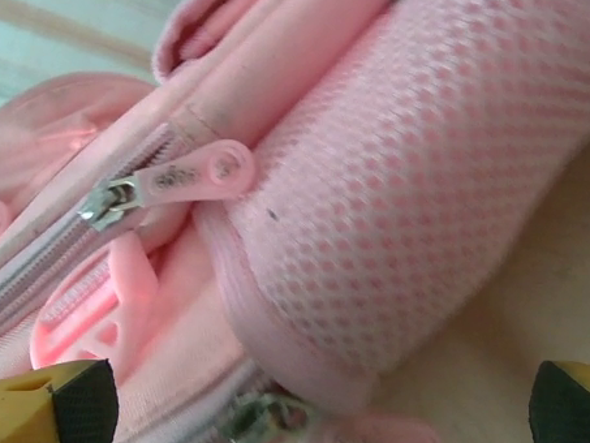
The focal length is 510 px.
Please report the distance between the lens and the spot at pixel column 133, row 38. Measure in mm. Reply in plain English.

From the viewpoint of this photo, the spot at pixel column 133, row 38 is 793 mm away.

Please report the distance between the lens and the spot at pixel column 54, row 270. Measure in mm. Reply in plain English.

From the viewpoint of this photo, the spot at pixel column 54, row 270 is 141 mm away.

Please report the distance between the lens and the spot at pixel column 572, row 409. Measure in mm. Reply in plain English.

From the viewpoint of this photo, the spot at pixel column 572, row 409 is 79 mm away.

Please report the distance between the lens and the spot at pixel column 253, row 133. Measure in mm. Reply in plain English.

From the viewpoint of this photo, the spot at pixel column 253, row 133 is 131 mm away.

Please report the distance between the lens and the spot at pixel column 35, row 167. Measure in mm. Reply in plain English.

From the viewpoint of this photo, the spot at pixel column 35, row 167 is 199 mm away.

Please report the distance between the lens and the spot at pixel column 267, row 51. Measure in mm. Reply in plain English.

From the viewpoint of this photo, the spot at pixel column 267, row 51 is 128 mm away.

